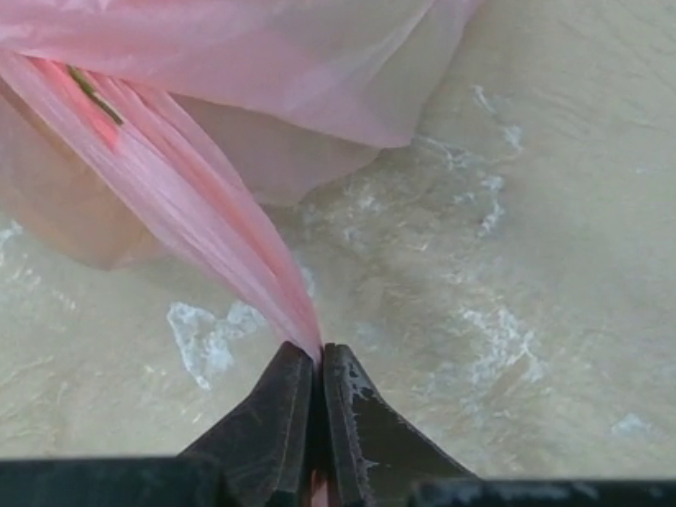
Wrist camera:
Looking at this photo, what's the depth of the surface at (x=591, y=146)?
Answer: 24.9 cm
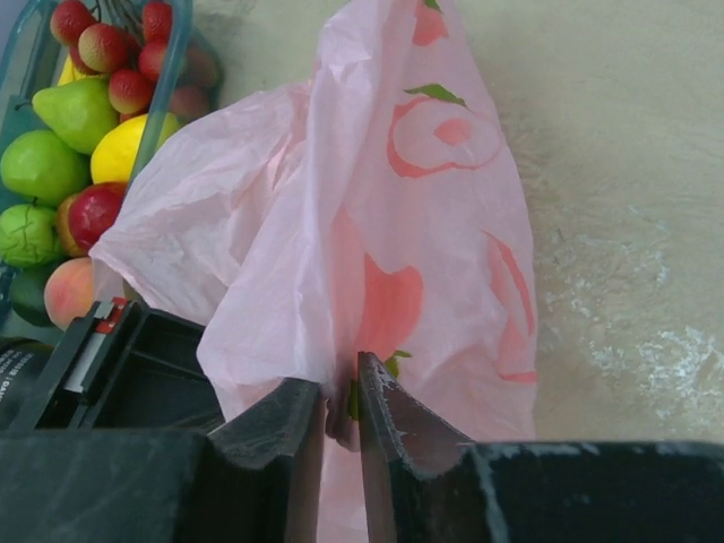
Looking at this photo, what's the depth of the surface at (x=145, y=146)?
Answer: 37.5 cm
